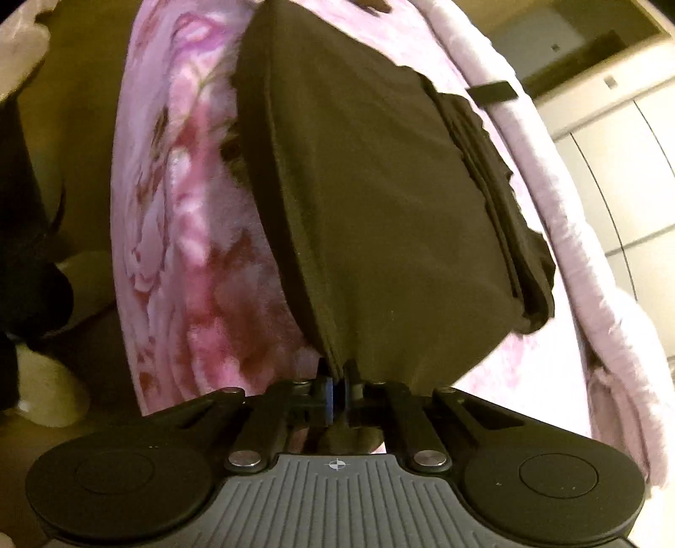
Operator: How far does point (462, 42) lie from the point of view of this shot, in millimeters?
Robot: 710 millimeters
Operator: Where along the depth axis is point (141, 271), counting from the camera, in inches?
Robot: 9.1 inches
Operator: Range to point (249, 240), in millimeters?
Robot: 173 millimeters
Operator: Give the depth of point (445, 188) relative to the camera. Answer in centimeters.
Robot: 33.6 centimeters
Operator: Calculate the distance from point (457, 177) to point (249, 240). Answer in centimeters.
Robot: 32.0 centimeters
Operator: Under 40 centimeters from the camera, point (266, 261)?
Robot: yep
